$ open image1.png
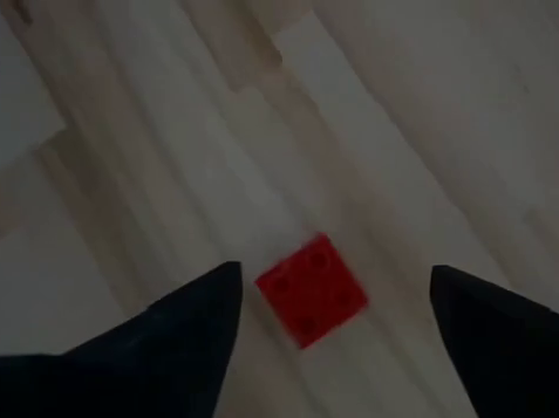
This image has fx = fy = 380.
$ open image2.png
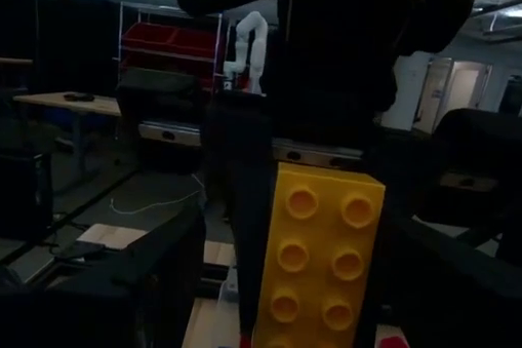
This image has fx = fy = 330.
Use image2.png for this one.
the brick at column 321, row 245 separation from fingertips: 0.017 m.
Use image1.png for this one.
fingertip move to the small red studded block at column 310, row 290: Left 0.008 m / down 0.022 m / forward 0.028 m.
